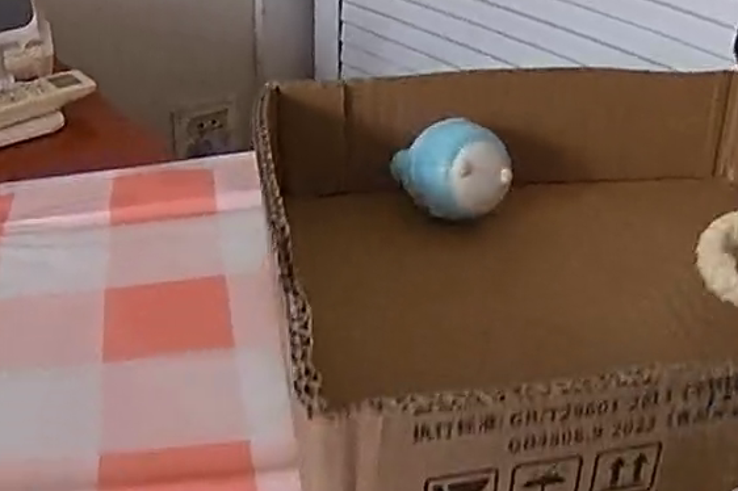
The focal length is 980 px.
What is the camera-frame offset (left/right, up/down, forward/back) of the cardboard box at <436, 453> relative to the blue round toy at <457, 170>? I need it in centimetres.
Answer: 1.1 cm to the left; 11.2 cm down; 17.0 cm back
Can you tell me if the blue round toy is narrow enough for a gripper that opens to 2 cm? (yes/no)
Answer: No
